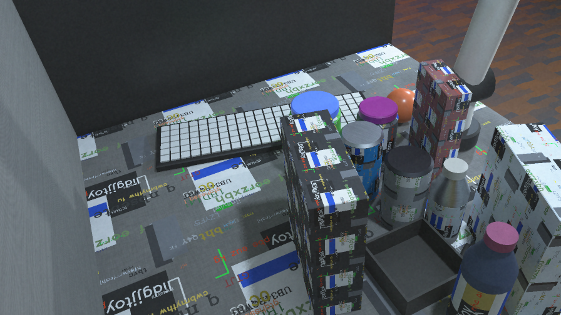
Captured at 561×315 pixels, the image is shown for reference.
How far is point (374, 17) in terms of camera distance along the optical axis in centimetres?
106.6

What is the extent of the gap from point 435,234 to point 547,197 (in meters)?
0.184

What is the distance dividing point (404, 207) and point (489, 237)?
0.186 m

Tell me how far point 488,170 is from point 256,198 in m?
0.356

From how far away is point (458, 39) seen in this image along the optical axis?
8.847 feet

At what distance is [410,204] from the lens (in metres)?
0.614

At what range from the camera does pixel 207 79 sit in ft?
3.192

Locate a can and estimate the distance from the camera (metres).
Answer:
[404, 185], 0.593 metres

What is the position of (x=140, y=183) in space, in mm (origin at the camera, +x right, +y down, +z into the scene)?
(-251, 47, 790)

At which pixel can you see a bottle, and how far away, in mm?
(486, 273), 453 mm

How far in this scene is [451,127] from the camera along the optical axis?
24.22 inches

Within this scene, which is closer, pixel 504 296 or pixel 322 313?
pixel 504 296

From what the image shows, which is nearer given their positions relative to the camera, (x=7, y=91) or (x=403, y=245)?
(x=7, y=91)

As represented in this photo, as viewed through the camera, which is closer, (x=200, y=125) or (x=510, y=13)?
(x=510, y=13)

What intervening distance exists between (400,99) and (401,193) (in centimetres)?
27.5

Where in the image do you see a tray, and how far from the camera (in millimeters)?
(413, 265), 612 millimeters

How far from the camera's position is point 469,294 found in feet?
1.580

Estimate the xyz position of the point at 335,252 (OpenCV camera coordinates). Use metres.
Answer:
(0.060, 0.104, 0.483)

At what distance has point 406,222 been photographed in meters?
0.638

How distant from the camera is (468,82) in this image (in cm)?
70.8
